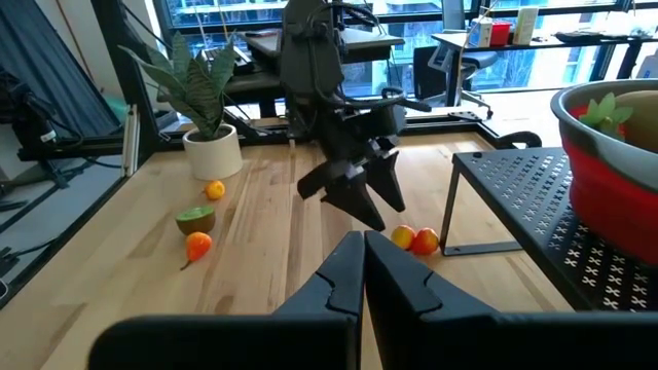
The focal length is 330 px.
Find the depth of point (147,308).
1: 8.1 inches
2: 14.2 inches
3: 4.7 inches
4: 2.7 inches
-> 2
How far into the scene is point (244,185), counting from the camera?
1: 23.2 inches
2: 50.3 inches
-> 1
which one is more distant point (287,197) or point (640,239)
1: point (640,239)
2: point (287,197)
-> 2
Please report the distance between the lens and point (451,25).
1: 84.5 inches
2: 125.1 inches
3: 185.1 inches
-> 2
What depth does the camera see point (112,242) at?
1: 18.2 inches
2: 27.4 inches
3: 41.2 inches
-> 1
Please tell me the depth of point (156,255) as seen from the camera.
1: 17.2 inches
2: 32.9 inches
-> 1
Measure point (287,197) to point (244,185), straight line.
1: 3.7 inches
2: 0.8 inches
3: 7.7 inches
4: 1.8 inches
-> 1
